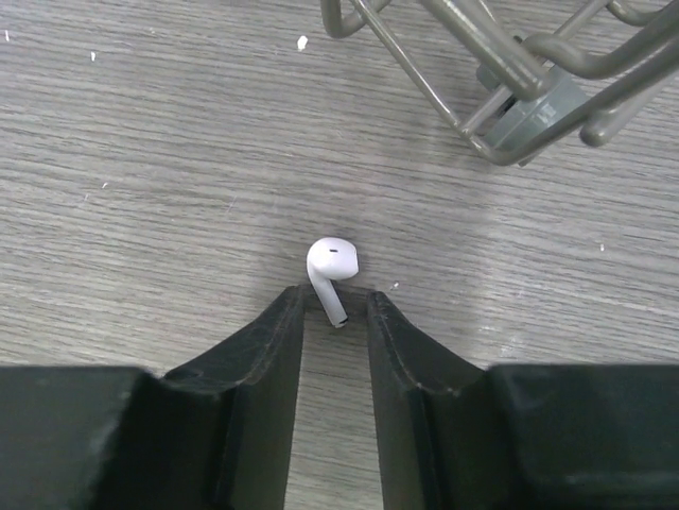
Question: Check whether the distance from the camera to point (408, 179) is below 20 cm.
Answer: Yes.

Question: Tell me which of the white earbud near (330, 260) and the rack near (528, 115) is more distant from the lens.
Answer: The white earbud is further away.

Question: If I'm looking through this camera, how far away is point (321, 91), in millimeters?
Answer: Estimated at 153 mm.

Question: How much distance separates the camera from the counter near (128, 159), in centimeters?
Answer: The counter near (128, 159) sits about 15.6 cm away.

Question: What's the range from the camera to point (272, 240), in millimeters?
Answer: Point (272, 240) sits about 153 mm away.

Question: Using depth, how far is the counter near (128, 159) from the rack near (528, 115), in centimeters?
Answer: About 13.8 cm, straight-line.

